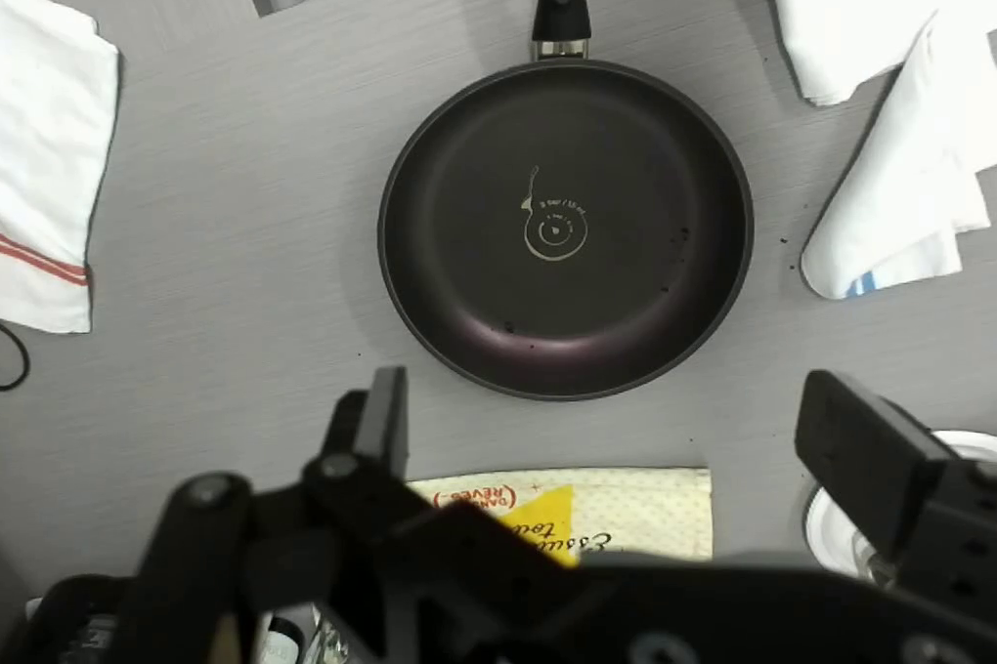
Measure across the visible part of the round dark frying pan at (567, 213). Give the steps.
Real span ≈ 31.4 cm
Edges: (458, 370), (673, 88)
Span in pixels = sqrt((673 - 458)^2 + (370 - 88)^2) = 355 px
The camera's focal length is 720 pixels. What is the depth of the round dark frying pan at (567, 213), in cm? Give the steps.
Distance = focal length * real span / span in pixels = 720 * 31.4 / 355 = 63.7 cm
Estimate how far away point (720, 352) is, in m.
0.708
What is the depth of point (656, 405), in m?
0.747
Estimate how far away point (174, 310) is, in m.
0.758
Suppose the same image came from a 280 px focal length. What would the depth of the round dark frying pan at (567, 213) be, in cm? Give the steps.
Distance = focal length * real span / span in pixels = 280 * 31.4 / 355 = 24.8 cm
